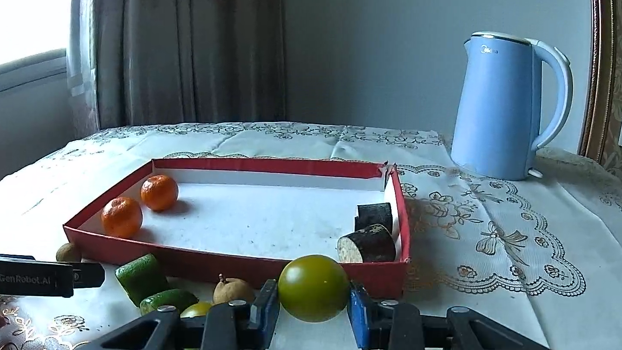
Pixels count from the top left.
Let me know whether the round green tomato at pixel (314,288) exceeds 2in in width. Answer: no
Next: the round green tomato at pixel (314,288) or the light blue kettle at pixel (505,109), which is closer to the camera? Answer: the round green tomato
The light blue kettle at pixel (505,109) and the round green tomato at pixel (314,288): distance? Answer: 45.0cm
